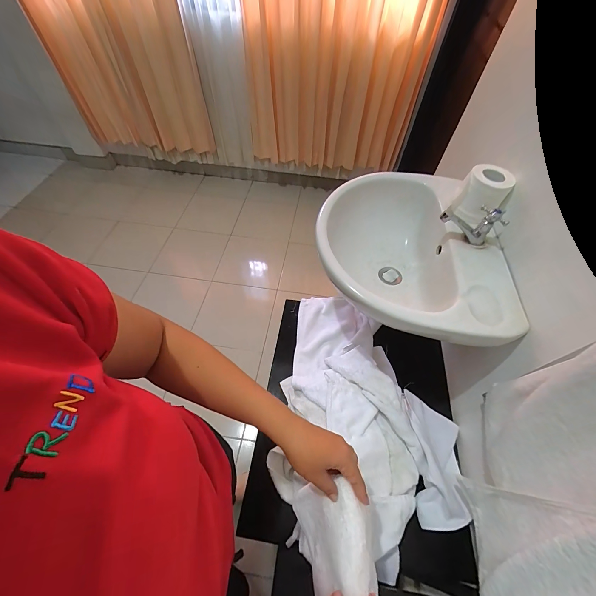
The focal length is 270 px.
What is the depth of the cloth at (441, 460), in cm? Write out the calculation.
Opposite edges: (408, 390), (429, 530)
True size ≈ 32.7 cm
Size in the image = sqrt((429 - 408)^2 + (530 - 390)^2) = 142 px
Depth = focal length * true size / size in the image = 270 * 32.7 / 142 = 62.2 cm
